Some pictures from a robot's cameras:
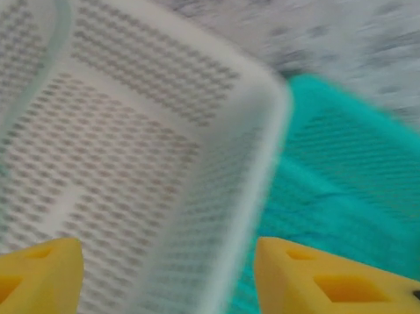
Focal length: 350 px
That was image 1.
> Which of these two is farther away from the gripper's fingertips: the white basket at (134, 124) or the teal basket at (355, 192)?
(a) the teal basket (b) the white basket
a
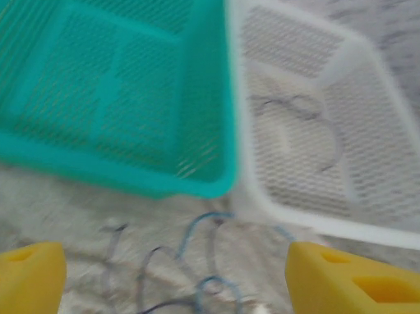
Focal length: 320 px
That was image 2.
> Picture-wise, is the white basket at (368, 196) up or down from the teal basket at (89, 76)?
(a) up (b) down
b
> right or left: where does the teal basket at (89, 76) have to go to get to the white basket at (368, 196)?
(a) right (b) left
a
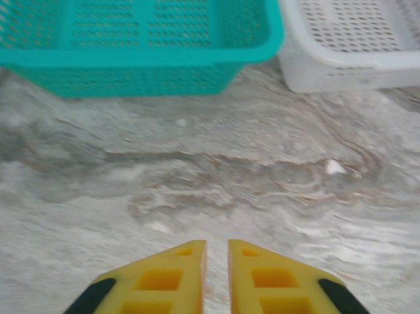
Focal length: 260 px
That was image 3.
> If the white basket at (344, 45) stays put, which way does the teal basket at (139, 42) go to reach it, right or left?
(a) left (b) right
b
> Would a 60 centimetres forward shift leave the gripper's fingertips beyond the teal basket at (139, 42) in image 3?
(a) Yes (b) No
a
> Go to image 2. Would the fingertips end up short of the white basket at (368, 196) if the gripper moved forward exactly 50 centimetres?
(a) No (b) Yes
a
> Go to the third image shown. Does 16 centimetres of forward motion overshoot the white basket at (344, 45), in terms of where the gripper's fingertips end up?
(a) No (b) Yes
a
